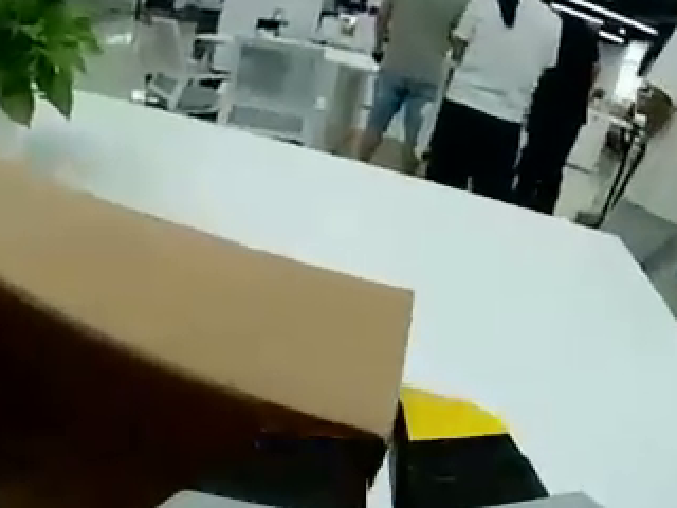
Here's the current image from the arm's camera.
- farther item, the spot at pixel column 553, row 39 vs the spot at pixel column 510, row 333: The spot at pixel column 553, row 39
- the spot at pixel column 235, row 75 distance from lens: 222.8 cm
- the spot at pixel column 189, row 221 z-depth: 59.0 cm
